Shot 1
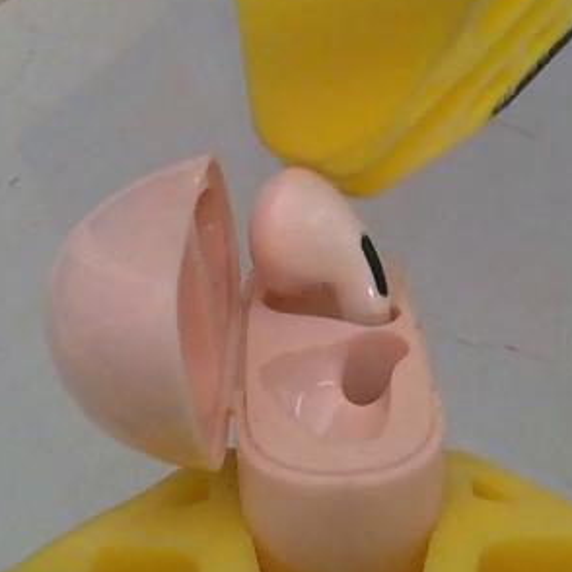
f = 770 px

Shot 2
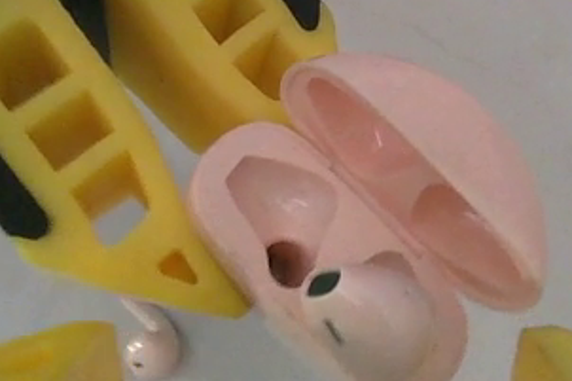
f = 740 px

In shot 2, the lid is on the right.
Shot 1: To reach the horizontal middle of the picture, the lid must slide right.
